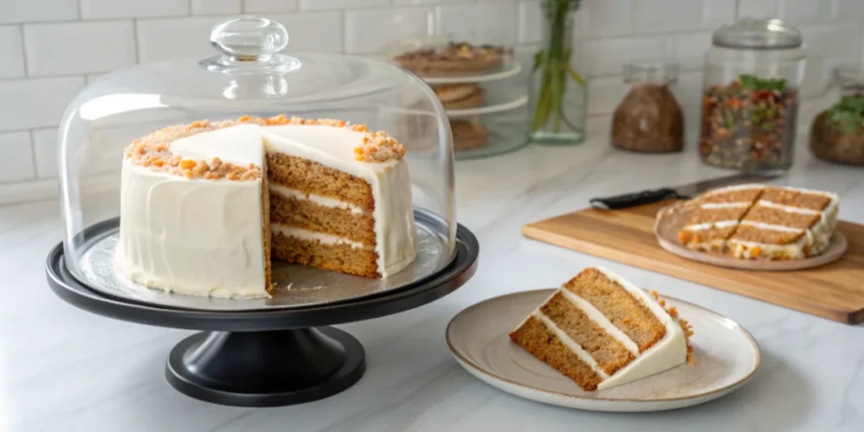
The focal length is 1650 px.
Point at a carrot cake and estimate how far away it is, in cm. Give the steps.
Pixel: (261, 204)
Edges: (121, 214), (409, 193)
Apparent span = sqrt((409 - 121)^2 + (214 - 193)^2) = 289 px
Real span: about 21.1 cm
Depth = focal length * real span / apparent span = 1650 * 21.1 / 289 = 120.5 cm
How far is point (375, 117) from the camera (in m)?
1.317
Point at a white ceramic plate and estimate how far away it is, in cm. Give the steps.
Pixel: (555, 388)
Edges: (449, 347), (755, 369)
Apparent span = sqrt((755 - 449)^2 + (369 - 347)^2) = 307 px
Real span: about 22.1 cm
Depth = focal length * real span / apparent span = 1650 * 22.1 / 307 = 118.8 cm
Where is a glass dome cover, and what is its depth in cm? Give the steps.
Pixel: (242, 96)
Edges: (62, 131), (442, 110)
Apparent span = sqrt((442 - 62)^2 + (131 - 110)^2) = 381 px
Real span: about 29.0 cm
Depth = focal length * real span / apparent span = 1650 * 29.0 / 381 = 125.6 cm
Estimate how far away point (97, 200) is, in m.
1.295
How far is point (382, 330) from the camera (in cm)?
129.6
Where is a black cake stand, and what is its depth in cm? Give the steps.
Pixel: (266, 336)
Edges: (62, 298), (473, 271)
Apparent span = sqrt((473 - 62)^2 + (298 - 271)^2) = 412 px
Real span: about 29.2 cm
Depth = focal length * real span / apparent span = 1650 * 29.2 / 412 = 116.9 cm
